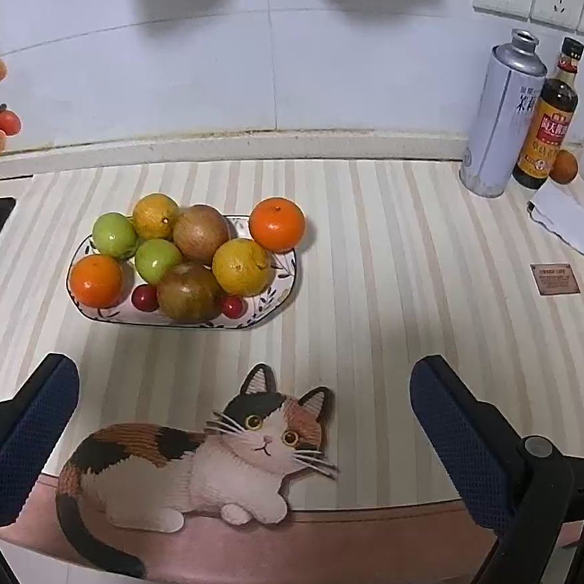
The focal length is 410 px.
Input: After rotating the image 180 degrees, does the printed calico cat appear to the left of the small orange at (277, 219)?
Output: no
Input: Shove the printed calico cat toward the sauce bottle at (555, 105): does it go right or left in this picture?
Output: right
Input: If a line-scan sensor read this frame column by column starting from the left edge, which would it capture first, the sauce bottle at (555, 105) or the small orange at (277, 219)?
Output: the small orange
